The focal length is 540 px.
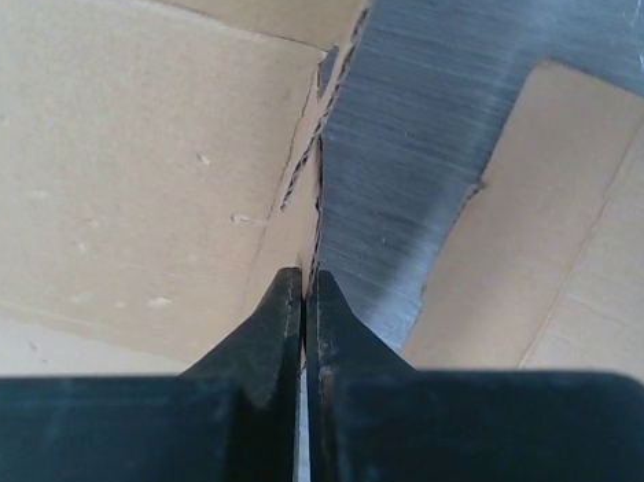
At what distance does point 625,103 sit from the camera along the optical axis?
229mm

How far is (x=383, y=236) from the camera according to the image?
0.928 ft

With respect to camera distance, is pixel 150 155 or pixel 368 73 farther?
pixel 368 73

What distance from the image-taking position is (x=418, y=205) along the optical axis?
27.4 centimetres

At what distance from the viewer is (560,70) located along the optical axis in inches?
8.64

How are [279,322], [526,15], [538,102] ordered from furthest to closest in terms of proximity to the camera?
[526,15] > [538,102] > [279,322]

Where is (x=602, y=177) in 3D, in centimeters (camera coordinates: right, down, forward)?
(12.4, -2.8, 23.9)

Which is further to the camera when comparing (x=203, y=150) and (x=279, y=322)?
(x=203, y=150)

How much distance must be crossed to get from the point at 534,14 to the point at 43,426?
265 mm

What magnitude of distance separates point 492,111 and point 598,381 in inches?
9.42

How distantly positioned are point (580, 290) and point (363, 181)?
0.379 feet

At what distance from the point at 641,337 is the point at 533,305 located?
1.86 inches

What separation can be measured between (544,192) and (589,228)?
29mm

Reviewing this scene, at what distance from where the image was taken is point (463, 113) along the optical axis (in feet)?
0.852

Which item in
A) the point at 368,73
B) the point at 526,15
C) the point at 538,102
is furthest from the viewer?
the point at 368,73

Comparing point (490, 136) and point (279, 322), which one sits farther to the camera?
point (490, 136)

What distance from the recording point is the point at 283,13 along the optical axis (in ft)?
0.786

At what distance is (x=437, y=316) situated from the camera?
0.848ft

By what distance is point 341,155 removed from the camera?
0.284m

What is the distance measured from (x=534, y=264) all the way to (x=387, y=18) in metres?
0.139

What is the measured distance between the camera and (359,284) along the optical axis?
0.292 meters

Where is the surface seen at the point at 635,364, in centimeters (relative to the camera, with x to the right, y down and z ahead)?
(14.2, 5.6, 24.9)

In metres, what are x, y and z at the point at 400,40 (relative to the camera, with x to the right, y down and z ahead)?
(0.039, -0.100, 0.265)
